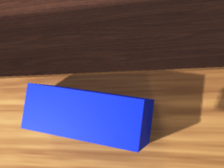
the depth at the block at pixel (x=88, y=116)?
198 millimeters
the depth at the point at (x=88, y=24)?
1068 millimeters
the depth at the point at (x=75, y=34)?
1082 millimeters
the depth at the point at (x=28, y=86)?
213 millimeters
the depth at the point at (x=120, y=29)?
1029 millimeters
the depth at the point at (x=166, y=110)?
223 millimeters
